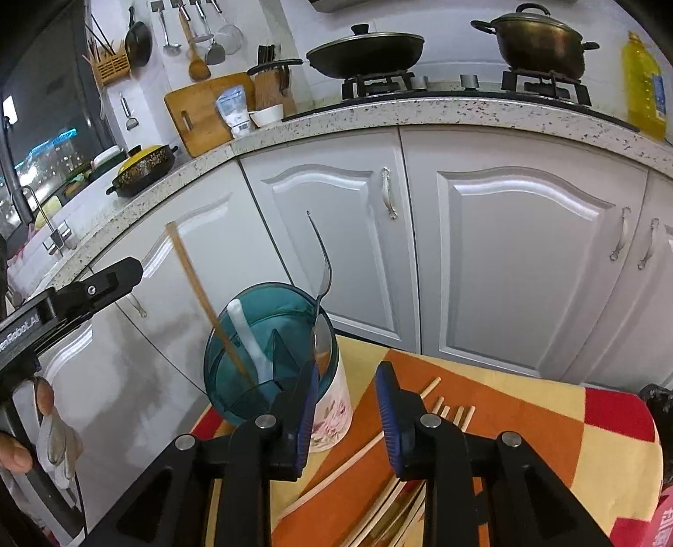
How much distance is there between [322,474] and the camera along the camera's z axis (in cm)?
21.7

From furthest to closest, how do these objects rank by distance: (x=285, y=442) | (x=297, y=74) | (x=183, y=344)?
(x=297, y=74) > (x=183, y=344) > (x=285, y=442)

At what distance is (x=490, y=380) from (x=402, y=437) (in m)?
0.243

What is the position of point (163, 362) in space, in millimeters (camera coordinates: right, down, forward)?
(-445, 213, 557)

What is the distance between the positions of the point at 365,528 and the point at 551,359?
619 mm

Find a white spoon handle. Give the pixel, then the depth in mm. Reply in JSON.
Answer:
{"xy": [248, 337], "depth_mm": 232}

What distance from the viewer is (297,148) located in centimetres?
54.0

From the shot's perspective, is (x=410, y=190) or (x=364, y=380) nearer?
(x=364, y=380)

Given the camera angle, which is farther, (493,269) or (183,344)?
(183,344)

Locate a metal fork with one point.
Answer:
(325, 285)

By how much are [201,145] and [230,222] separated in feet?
1.217

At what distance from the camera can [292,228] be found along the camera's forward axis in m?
0.739

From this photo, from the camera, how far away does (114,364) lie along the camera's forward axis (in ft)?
1.451

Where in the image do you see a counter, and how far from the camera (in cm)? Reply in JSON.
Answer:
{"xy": [427, 112], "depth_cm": 33.8}

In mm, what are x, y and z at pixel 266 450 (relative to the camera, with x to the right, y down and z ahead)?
(-21, 52, 66)

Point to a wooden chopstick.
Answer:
(204, 297)

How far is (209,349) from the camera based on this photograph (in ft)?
0.706

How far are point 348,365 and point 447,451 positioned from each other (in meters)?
0.269

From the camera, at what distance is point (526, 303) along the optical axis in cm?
46.2

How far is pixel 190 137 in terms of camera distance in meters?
0.738

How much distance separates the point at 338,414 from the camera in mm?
208
